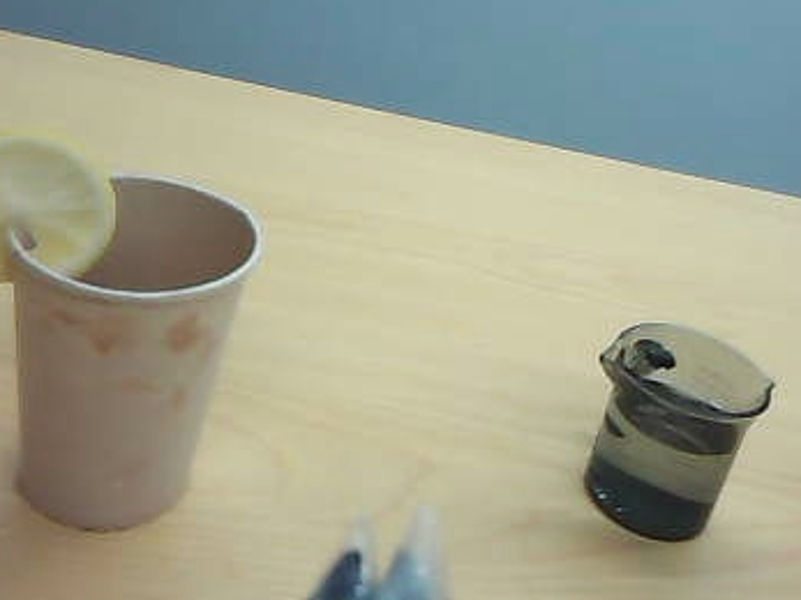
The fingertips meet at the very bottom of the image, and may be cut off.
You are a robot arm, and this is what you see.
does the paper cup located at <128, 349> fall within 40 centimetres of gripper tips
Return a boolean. true
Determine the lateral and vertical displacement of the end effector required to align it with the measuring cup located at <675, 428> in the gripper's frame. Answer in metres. right by 0.08 metres; down by 0.18 metres
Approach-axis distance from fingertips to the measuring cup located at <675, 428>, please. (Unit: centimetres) 22 centimetres
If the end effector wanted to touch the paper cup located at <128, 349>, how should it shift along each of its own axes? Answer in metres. left by 0.09 metres; down by 0.11 metres; forward by 0.17 metres
